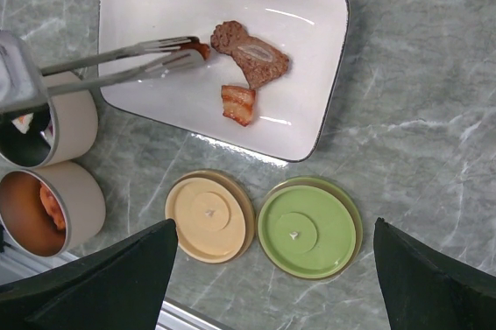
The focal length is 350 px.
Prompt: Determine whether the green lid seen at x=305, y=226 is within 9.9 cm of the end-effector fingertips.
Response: no

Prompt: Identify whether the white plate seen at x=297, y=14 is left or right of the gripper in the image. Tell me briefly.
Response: Easy: right.

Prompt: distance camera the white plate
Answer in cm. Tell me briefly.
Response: Depth: 30.3 cm.

